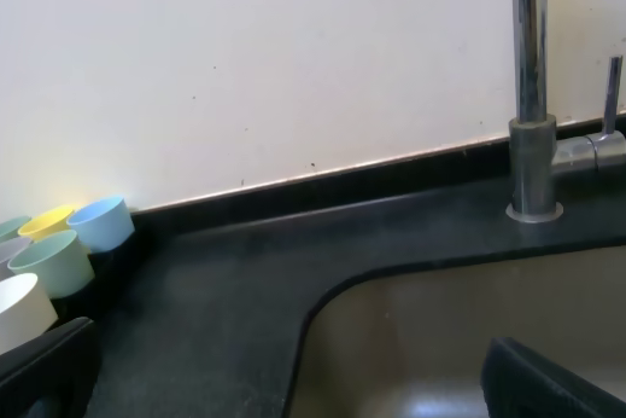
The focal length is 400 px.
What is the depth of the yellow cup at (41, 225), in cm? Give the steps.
Real size ≈ 7.7 cm
Edges: (20, 234), (72, 214)
Apparent size = √((72 − 20)² + (234 − 214)²) = 56 px
Depth = focal length × real size / apparent size = 400 × 7.7 / 56 = 55.0 cm
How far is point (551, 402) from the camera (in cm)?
7.3
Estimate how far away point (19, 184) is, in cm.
60.1
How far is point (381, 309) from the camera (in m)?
0.384
